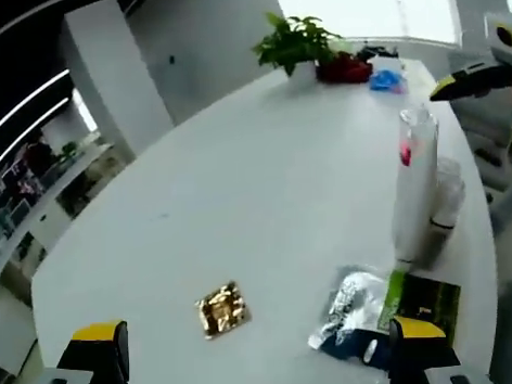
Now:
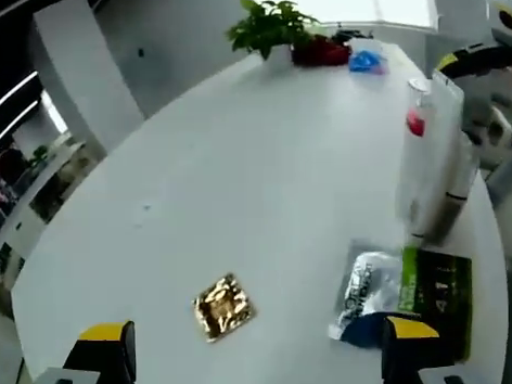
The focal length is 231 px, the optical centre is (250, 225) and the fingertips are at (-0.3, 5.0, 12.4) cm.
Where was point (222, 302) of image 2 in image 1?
[223, 305]
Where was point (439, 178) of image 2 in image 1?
[422, 208]
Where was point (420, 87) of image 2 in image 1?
[408, 118]
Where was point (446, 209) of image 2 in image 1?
[432, 237]
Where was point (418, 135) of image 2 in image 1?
[406, 164]
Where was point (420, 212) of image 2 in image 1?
[405, 239]
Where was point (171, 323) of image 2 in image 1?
[174, 322]
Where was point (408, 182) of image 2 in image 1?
[397, 209]
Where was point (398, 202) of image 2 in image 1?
[392, 226]
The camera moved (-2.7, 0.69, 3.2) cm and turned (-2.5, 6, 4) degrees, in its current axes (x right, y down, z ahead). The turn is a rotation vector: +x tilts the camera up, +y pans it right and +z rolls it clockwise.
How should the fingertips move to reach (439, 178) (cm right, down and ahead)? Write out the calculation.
Match in image 1: (422, 208)
Lens distortion: too large to triangulate
Estimated depth ~ 13.2 cm
Right of the camera ~ 14.8 cm
Down from the camera ~ -3.7 cm
Offset = (right, down, depth) - fingertips = (14.8, -3.7, 13.2) - (-0.3, 5.0, 12.4) = (15.1, -8.7, 0.8) cm
Is that point where the fingertips would close? no
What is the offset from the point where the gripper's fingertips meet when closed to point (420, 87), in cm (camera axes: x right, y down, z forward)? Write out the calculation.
Match in image 1: (408, 118)
Lens distortion: too large to triangulate
Estimated depth ~ 13.2 cm
Right of the camera ~ 14.8 cm
Down from the camera ~ -12.1 cm
Offset = (right, down, depth) - fingertips = (14.8, -12.1, 13.2) - (-0.3, 5.0, 12.4) = (15.1, -17.1, 0.8) cm
Is that point where the fingertips would close? no
